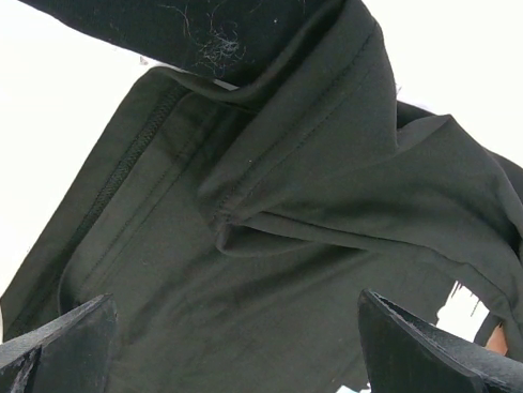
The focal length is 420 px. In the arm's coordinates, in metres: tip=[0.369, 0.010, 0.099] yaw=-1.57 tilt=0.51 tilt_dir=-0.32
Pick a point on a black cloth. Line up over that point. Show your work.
Black cloth: pixel (235, 215)
Where the gripper would land: (212, 234)
Offset right in the picture ~ 0.010 m
Offset up in the picture ~ 0.014 m
Picture right, in the arm's axes = (cos(yaw), sin(yaw)) = (cos(-1.57), sin(-1.57)) = (0.001, -1.000)
Picture up, in the arm's axes = (-sin(yaw), cos(yaw)) = (1.000, 0.001)
Move = offset right * picture right + offset up * picture up = 0.010 * (0.001, -1.000) + 0.014 * (1.000, 0.001) = (0.014, -0.010) m
Goal = tip + move = (0.369, 0.010) + (0.014, -0.010) = (0.383, 0.000) m
Length of the move = sqrt(0.014**2 + (-0.010)**2) = 0.017 m
Lined up before moving (within 0.02 m)? 0.017 < 0.02, so yes
